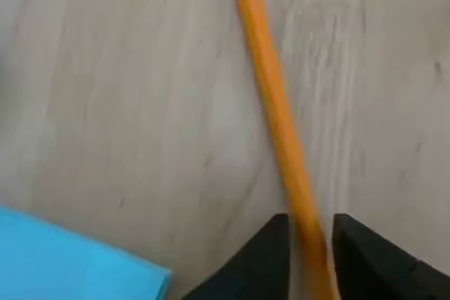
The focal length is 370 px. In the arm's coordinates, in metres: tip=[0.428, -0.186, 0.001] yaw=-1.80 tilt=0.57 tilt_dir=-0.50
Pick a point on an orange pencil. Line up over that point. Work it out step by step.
Orange pencil: at (278, 139)
Where the gripper would land: (309, 227)
Gap right in the picture ~ -0.009 m
Gap up in the picture ~ 0.026 m
Picture right, in the arm's axes = (cos(yaw), sin(yaw)) = (cos(-1.80), sin(-1.80)) = (-0.227, -0.974)
Picture up, in the arm's axes = (-sin(yaw), cos(yaw)) = (0.974, -0.227)
Move = gap right * picture right + gap up * picture up = -0.009 * (-0.227, -0.974) + 0.026 * (0.974, -0.227) = (0.027, 0.003) m
Target = tip + move = (0.428, -0.186) + (0.027, 0.003) = (0.455, -0.183) m
Distance to move = sqrt(0.027**2 + 0.003**2) = 0.027 m
Already lined up (within 0.02 m)? 0.027 >= 0.02, so no
